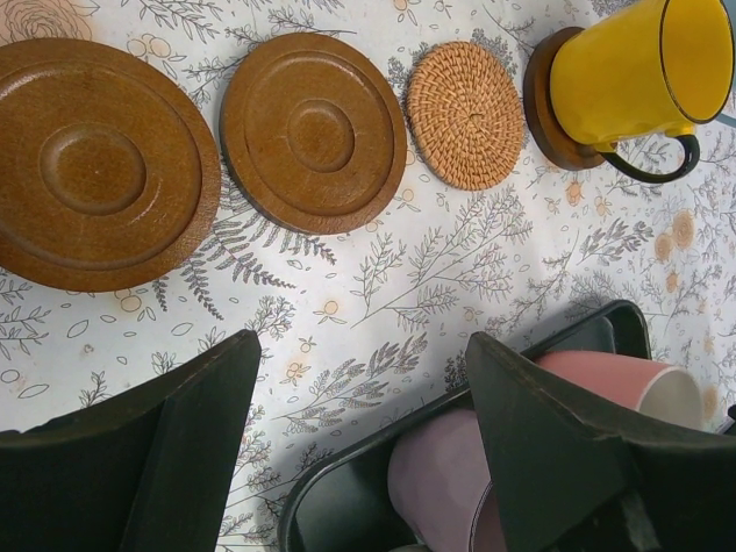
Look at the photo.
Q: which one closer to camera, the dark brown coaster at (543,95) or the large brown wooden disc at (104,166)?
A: large brown wooden disc
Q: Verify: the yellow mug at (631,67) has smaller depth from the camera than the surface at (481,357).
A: no
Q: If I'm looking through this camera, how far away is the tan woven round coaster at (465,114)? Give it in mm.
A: 304
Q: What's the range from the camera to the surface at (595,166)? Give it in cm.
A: 36.4
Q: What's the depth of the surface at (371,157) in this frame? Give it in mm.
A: 268
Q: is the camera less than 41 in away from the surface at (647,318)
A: yes
